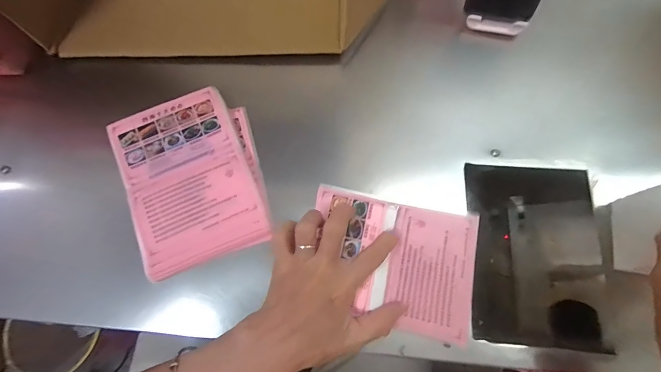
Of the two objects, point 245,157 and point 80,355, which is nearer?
point 245,157

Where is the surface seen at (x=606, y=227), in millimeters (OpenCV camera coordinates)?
(275, 42, 326)

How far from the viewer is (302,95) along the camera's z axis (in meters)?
0.654

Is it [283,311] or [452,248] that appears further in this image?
[452,248]

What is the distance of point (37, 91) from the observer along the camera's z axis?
0.428 metres

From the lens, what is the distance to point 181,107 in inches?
14.24

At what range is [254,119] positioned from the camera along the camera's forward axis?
0.648 metres

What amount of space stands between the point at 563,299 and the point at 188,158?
490 millimetres

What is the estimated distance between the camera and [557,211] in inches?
18.16

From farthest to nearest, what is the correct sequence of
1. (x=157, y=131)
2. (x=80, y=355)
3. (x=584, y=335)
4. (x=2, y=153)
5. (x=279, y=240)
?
(x=80, y=355) > (x=2, y=153) > (x=584, y=335) > (x=157, y=131) > (x=279, y=240)

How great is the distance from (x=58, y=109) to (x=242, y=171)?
13.07 inches

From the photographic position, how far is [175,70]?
1.666ft

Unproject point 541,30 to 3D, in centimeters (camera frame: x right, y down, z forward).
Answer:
(34.2, -25.3, 53.1)

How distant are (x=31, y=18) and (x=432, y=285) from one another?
63.6 cm

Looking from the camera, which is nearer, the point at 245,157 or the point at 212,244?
the point at 212,244

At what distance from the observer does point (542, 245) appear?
468mm

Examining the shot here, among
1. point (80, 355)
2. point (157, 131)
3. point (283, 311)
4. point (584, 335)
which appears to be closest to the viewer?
point (283, 311)

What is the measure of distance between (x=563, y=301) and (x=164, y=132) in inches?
20.73

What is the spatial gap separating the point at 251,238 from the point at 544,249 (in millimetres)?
410

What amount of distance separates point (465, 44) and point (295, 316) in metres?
0.526

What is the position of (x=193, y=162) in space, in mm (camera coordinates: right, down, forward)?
(-146, -25, 347)

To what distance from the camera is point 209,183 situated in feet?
1.092

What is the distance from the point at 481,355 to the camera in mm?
296
